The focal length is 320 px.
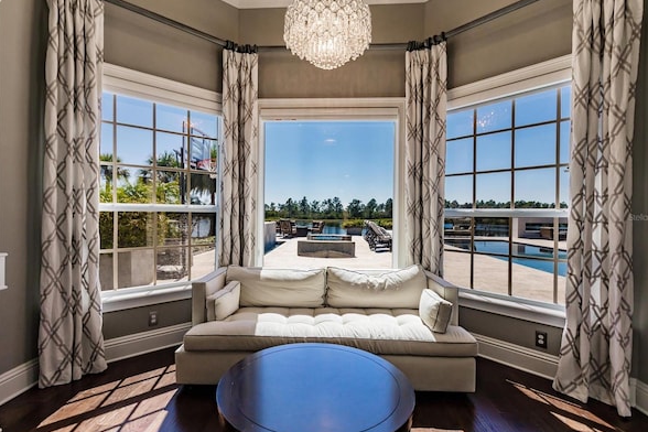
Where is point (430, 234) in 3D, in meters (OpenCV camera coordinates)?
(0.97, 0.17, 2.95)

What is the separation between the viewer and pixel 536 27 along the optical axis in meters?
2.55

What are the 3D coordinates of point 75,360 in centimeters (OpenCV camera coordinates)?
(-181, 106, 226)

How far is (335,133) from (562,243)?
2.23 metres

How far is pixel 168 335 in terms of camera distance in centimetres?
286

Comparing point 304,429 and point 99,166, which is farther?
point 99,166

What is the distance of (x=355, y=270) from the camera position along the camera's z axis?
2980mm

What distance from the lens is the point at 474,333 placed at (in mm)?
2878

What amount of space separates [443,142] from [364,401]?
2311mm

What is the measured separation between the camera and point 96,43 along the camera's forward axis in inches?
91.9

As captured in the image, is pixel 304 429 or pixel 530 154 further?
pixel 530 154

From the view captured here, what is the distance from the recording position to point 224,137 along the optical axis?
3.04 metres

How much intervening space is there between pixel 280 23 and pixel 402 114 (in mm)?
1528

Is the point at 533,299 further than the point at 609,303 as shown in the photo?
Yes

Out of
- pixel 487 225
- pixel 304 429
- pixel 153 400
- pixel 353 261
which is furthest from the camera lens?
pixel 353 261

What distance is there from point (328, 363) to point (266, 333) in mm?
623

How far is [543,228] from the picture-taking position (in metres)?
2.65

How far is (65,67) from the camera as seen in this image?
2219 mm

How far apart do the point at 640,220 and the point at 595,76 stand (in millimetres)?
999

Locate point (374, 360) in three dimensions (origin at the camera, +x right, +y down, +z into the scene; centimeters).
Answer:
(27, 79, 173)

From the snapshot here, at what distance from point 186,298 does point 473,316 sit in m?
2.66

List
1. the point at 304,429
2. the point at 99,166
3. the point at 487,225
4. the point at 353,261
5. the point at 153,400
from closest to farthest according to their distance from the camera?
the point at 304,429
the point at 153,400
the point at 99,166
the point at 487,225
the point at 353,261

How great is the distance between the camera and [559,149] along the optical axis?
256 centimetres
